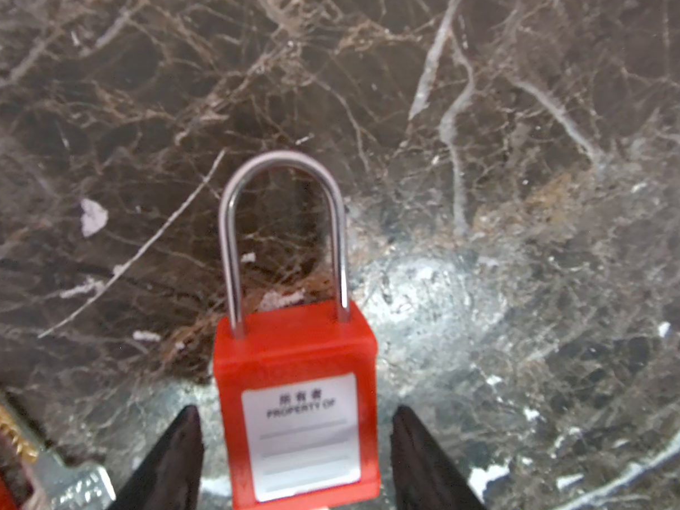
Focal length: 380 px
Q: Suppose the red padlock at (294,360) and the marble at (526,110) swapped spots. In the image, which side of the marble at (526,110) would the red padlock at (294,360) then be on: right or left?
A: right
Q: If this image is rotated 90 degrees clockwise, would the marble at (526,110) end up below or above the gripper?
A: below
